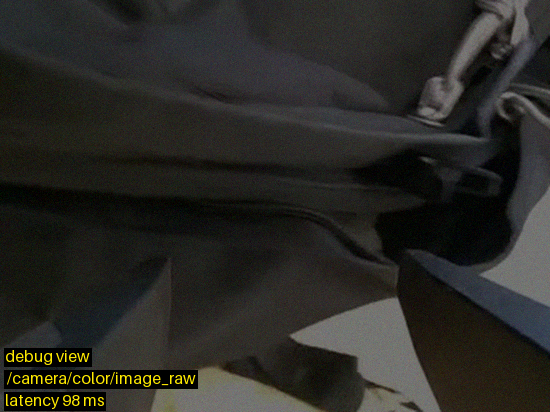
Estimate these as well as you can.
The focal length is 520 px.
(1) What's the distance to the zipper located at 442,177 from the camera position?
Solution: 16.6 cm
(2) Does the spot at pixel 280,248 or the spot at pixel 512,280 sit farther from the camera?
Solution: the spot at pixel 512,280
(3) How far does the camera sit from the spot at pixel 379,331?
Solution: 25.2 cm
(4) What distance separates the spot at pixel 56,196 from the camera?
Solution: 16.2 cm
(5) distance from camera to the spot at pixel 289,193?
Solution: 16.4 cm
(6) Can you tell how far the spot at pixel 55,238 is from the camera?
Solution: 16.2 cm
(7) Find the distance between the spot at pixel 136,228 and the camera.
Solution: 16.5 cm
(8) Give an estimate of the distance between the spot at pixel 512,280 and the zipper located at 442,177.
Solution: 16.2 cm
